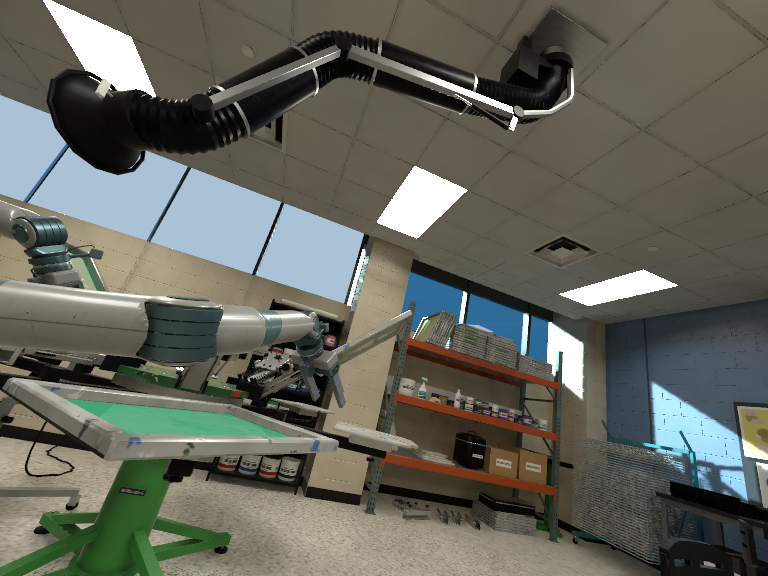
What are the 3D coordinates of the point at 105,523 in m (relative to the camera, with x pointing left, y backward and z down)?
(1.292, -1.448, 1.093)

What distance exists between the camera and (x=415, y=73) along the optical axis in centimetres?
132.2

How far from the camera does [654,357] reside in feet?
15.12

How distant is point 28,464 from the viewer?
255.2cm

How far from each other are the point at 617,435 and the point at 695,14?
17.034 ft

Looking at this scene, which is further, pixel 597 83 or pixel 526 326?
pixel 526 326

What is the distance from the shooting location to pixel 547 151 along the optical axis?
2517 millimetres

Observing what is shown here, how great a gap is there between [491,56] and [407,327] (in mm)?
2922

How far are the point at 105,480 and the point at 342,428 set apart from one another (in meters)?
2.49

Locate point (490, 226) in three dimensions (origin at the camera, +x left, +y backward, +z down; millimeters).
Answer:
(-1234, -3617, -713)

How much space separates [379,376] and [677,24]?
376.6 centimetres

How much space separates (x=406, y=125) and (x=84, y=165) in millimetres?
4074

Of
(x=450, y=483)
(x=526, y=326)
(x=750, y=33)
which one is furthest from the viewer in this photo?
(x=526, y=326)

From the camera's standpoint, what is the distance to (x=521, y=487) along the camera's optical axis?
3.97 metres

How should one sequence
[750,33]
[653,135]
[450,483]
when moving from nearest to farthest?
[750,33] < [653,135] < [450,483]

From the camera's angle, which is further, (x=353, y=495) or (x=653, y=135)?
(x=353, y=495)

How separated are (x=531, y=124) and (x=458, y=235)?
5.618 ft

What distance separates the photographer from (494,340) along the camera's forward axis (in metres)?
4.40

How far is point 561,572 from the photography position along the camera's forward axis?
3.02 m

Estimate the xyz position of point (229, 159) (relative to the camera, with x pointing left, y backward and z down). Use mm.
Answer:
(1766, -3568, -1469)

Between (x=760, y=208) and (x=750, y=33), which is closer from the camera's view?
(x=750, y=33)

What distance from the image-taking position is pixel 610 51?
5.922ft

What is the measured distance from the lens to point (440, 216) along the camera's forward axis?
12.025ft
